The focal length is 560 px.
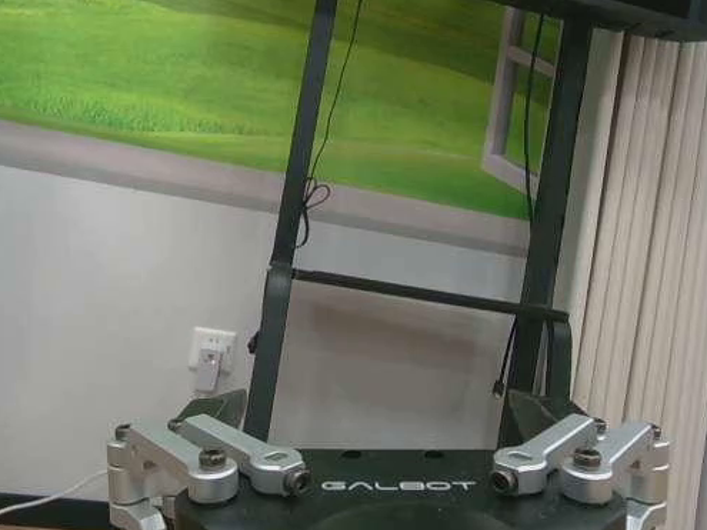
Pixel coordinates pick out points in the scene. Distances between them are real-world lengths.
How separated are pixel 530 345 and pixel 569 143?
16.46 inches

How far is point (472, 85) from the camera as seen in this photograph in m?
1.245

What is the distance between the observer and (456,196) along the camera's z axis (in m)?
1.241

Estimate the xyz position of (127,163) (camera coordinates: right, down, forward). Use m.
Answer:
(-0.449, -0.201, 1.108)

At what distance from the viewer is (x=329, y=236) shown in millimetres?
1189

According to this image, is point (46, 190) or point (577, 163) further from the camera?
point (577, 163)

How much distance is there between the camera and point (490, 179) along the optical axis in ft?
4.122

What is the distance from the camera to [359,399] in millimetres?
1207

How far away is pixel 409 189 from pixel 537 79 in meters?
0.399

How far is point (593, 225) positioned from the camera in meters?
1.157

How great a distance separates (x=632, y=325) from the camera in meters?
1.169

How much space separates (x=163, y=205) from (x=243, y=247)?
0.590 ft

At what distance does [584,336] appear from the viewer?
1.150 metres

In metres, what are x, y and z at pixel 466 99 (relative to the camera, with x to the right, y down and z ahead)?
(0.250, -0.367, 1.243)

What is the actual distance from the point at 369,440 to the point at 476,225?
53.2cm

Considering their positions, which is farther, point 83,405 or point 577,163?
point 577,163

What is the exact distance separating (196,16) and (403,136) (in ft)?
1.602

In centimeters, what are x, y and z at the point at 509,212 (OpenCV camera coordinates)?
(35.2, -11.9, 126.7)

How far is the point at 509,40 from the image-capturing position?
126.1 cm

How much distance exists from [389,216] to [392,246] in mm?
65
